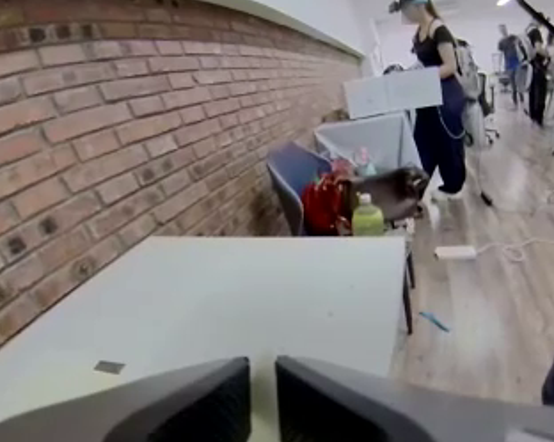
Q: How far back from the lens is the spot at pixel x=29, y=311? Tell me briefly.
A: Depth: 39.1 centimetres.
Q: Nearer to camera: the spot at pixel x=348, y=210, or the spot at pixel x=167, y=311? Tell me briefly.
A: The spot at pixel x=167, y=311, it seems.
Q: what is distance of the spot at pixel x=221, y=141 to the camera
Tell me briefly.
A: 97.0 centimetres or so.
